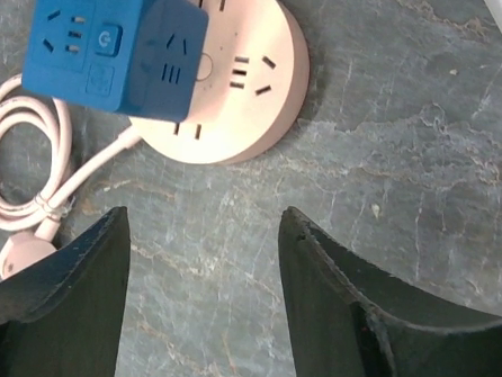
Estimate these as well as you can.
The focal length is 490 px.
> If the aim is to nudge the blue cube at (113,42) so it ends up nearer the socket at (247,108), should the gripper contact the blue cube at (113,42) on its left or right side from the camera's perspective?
left
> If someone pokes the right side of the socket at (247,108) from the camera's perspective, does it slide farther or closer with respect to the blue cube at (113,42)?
closer
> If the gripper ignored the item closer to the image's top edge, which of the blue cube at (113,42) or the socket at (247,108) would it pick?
the socket
